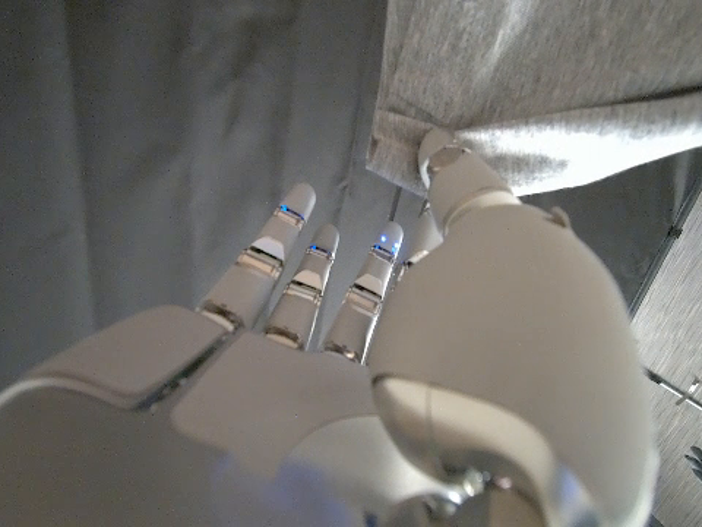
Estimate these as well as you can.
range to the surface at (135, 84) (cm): 33.9
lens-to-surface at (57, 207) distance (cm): 35.1
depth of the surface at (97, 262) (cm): 38.2
